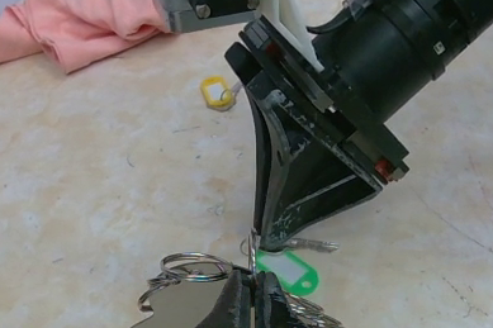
Prompt: If two balls were rolled at equal speed straight from the camera, one to the green tag near [298, 277] and one to the yellow tag near [216, 91], which object would be hit first, the yellow tag near [216, 91] or the green tag near [298, 277]?
Response: the green tag

Prompt: In pixel coordinates with the origin at the top-left and y increasing downward, which has the smaller y value: the yellow tag near [216, 91] or the green tag near [298, 277]?
Response: the yellow tag

Prompt: Suppose the yellow tag near [216, 91] and the green tag near [298, 277] switched positions. On which side of the yellow tag near [216, 91] would the green tag near [298, 277] then be, left or right?
Response: left

Prompt: If this image had been mistakenly mirrored left-to-right, on which side of the yellow tag near [216, 91] would the green tag near [298, 277] appear, left or right?
Response: left

Prompt: First claim: the yellow tag near [216, 91] is nearer the camera than the green tag near [298, 277]. Second claim: the green tag near [298, 277] is nearer the camera than the yellow tag near [216, 91]. Which is false, the first claim or the second claim?
Response: the first claim

